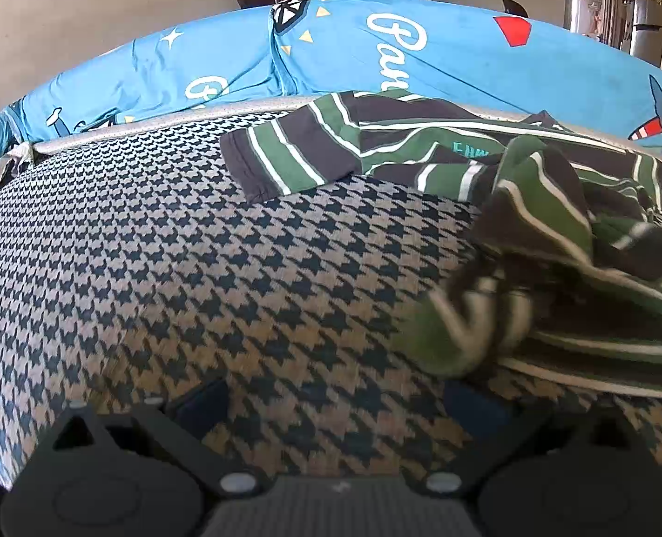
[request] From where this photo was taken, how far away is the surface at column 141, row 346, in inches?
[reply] Roughly 6.8 inches
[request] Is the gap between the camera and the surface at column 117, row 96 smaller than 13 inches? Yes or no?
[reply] No
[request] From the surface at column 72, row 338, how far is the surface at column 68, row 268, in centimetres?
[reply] Roughly 9.3 centimetres
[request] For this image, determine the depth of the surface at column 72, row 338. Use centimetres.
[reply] Roughly 18.0 centimetres
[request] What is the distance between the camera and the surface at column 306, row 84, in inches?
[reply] Roughly 17.7 inches
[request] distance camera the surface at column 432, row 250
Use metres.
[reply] Roughly 0.219 metres
